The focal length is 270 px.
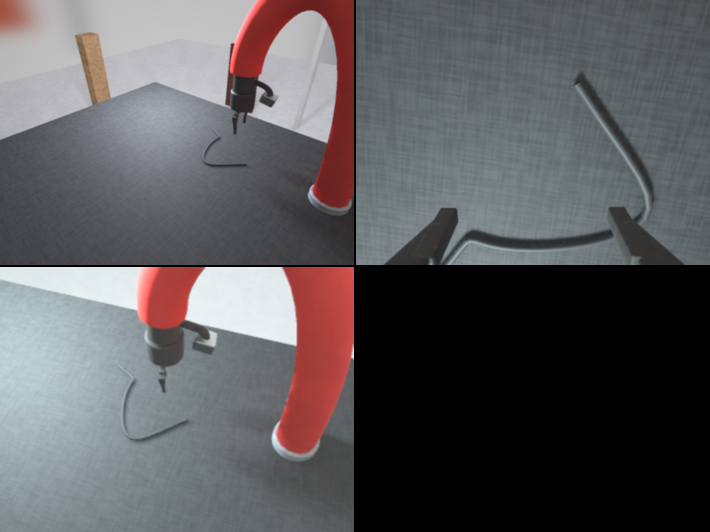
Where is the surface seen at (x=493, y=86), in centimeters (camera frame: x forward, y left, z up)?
(19.8, 3.0, 3.4)

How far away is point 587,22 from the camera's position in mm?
185

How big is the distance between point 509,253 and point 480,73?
0.515ft

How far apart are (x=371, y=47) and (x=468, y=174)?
4.66 inches

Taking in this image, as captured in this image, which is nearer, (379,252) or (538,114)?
(538,114)

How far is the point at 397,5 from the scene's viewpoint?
0.186 m

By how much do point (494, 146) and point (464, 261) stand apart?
114 mm

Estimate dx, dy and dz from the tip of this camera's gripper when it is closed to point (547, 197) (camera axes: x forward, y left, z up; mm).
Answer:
(110, -12, -19)

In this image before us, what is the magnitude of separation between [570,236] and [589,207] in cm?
3.2

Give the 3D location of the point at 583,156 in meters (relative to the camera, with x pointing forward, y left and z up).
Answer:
(0.211, -0.040, -0.019)

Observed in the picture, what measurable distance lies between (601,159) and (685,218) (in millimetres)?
90

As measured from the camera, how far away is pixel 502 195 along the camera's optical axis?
0.727 feet

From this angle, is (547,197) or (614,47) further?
(547,197)

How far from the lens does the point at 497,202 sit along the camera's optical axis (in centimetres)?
22.3

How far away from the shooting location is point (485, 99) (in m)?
0.201

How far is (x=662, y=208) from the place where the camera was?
0.221m

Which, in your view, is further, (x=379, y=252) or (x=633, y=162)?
(x=379, y=252)

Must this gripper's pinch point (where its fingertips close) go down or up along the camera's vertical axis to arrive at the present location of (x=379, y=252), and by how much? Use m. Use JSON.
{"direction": "down", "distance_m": 0.074}

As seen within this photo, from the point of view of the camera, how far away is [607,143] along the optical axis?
0.207 metres

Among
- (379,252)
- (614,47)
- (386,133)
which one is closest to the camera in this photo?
(614,47)

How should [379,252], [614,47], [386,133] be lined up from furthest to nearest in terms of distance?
[379,252], [386,133], [614,47]

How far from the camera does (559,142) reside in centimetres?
20.8

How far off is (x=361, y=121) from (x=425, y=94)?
57 mm

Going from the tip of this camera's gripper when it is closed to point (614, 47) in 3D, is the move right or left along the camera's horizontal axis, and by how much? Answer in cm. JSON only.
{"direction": "right", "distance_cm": 5.8}

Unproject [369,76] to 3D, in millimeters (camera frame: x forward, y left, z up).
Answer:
(199, 122, 42)

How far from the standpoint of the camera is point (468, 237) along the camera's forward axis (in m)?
0.227

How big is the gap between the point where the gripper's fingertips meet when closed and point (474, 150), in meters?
0.113
